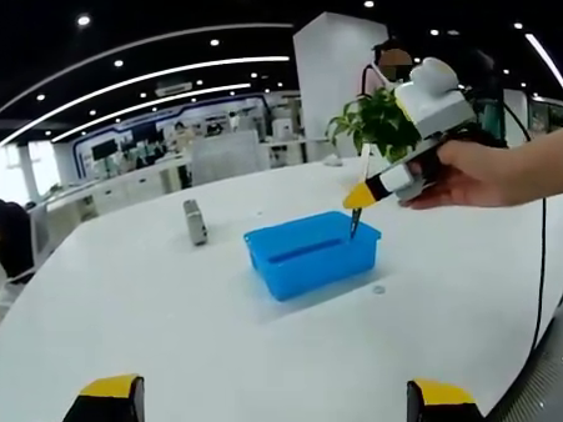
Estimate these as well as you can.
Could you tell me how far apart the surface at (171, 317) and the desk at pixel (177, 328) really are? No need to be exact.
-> 3 centimetres
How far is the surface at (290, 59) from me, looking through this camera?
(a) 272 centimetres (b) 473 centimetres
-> (b) 473 centimetres
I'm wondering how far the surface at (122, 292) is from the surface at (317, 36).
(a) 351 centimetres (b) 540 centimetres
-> (a) 351 centimetres
